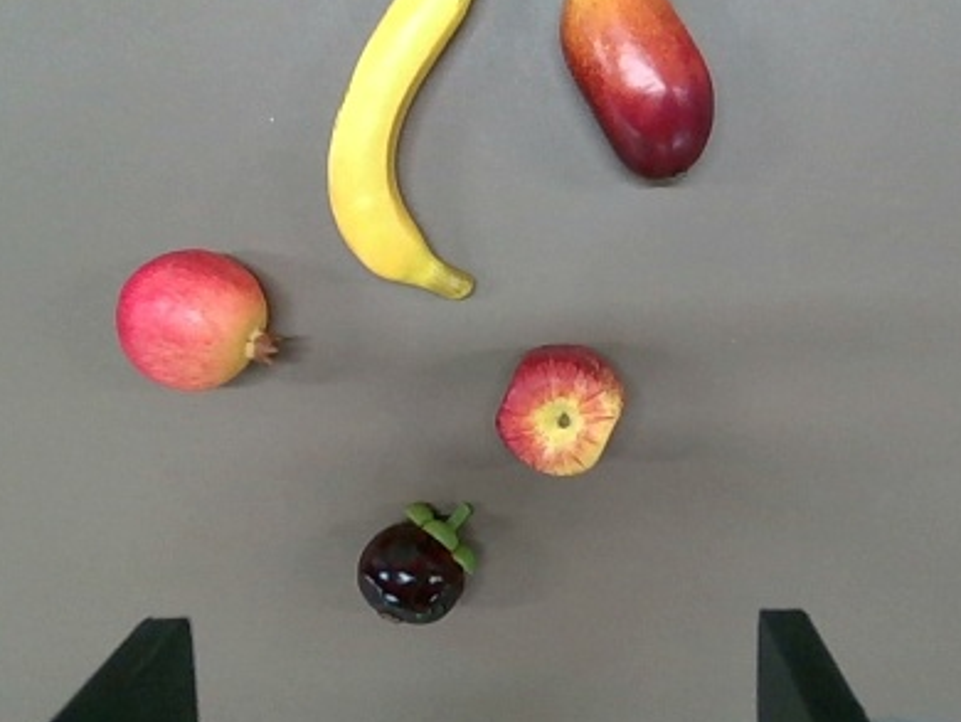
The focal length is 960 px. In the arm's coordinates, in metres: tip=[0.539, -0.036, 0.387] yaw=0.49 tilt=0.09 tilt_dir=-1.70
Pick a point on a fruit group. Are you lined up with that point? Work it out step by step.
Fruit group: pixel (629, 52)
Where the gripper would land: (561, 269)
Offset right in the picture ≈ 0.038 m
Offset up in the picture ≈ 0.118 m
Picture right, in the arm's axes = (cos(yaw), sin(yaw)) = (cos(0.49), sin(0.49)) = (0.882, 0.471)
Picture up, in the arm's axes = (-sin(yaw), cos(yaw)) = (-0.471, 0.882)
Move = offset right × picture right + offset up × picture up = 0.038 × (0.882, 0.471) + 0.118 × (-0.471, 0.882) = (-0.022, 0.122) m
Target = tip + move = (0.539, -0.036) + (-0.022, 0.122) = (0.517, 0.086) m
Distance to move = √((-0.022)² + 0.122²) = 0.124 m
Lined up (within 0.02 m)? 0.124 ≥ 0.02, so no
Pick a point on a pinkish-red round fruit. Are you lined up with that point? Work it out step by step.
Pinkish-red round fruit: pixel (193, 319)
Where the gripper would land: (561, 269)
Offset right in the picture ≈ -0.190 m
Offset up in the picture ≈ -0.012 m
Picture right, in the arm's axes = (cos(yaw), sin(yaw)) = (cos(0.49), sin(0.49)) = (0.882, 0.471)
Picture up, in the arm's axes = (-sin(yaw), cos(yaw)) = (-0.471, 0.882)
Move = offset right × picture right + offset up × picture up = -0.190 × (0.882, 0.471) + (-0.012) × (-0.471, 0.882) = (-0.162, -0.100) m
Target = tip + move = (0.539, -0.036) + (-0.162, -0.100) = (0.377, -0.136) m
Distance to move = √((-0.162)² + (-0.100)²) = 0.190 m
Lined up (within 0.02 m)? 0.190 ≥ 0.02, so no
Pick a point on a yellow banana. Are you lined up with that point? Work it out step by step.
Yellow banana: pixel (422, 18)
Where the gripper would land: (561, 269)
Offset right in the picture ≈ -0.070 m
Offset up in the picture ≈ 0.141 m
Picture right, in the arm's axes = (cos(yaw), sin(yaw)) = (cos(0.49), sin(0.49)) = (0.882, 0.471)
Picture up, in the arm's axes = (-sin(yaw), cos(yaw)) = (-0.471, 0.882)
Move = offset right × picture right + offset up × picture up = -0.070 × (0.882, 0.471) + 0.141 × (-0.471, 0.882) = (-0.128, 0.091) m
Target = tip + move = (0.539, -0.036) + (-0.128, 0.091) = (0.411, 0.055) m
Distance to move = √((-0.128)² + 0.091²) = 0.157 m
Lined up (within 0.02 m)? 0.157 ≥ 0.02, so no
